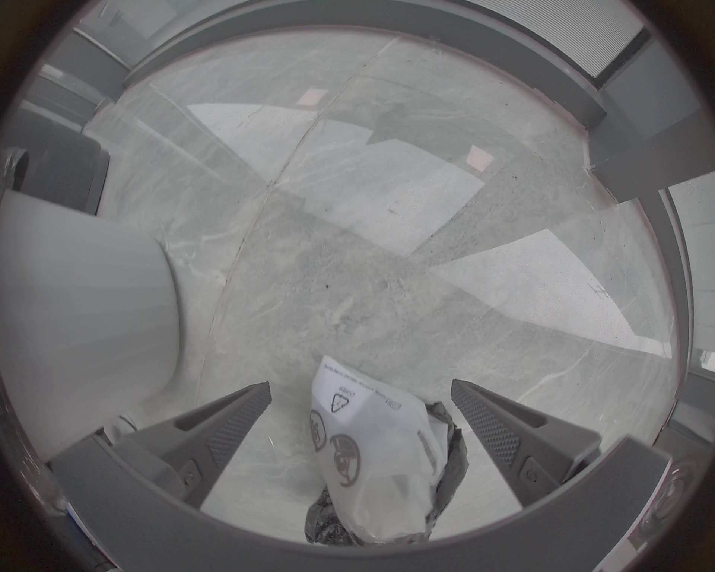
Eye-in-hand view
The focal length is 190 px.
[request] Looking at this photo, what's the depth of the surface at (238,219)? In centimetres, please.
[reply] about 14.3 cm
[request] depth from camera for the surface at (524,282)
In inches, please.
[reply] about 4.8 in
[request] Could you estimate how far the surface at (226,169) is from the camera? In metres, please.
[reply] about 0.143 m
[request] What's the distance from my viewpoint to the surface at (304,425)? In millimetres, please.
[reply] about 140 mm
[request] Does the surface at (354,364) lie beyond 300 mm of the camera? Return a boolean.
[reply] false
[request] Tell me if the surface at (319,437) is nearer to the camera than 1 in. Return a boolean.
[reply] false
